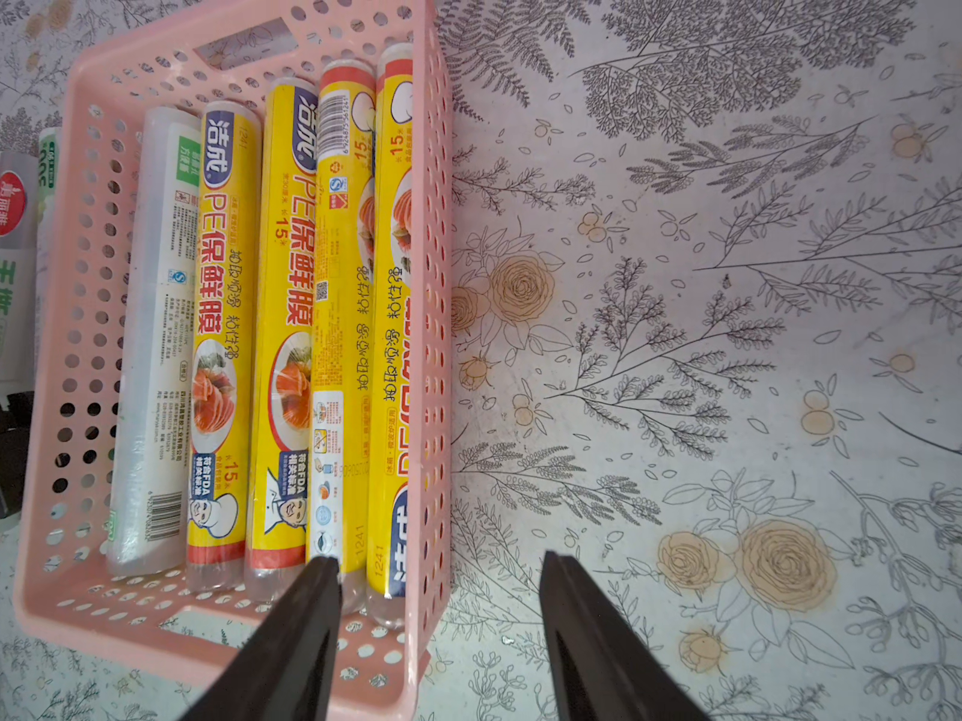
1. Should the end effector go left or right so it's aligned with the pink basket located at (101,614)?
Looks like left.
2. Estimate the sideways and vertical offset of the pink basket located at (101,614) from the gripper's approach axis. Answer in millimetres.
Go 194 mm to the left and 142 mm down.
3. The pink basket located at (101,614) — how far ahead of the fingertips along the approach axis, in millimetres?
Close to 82 mm.
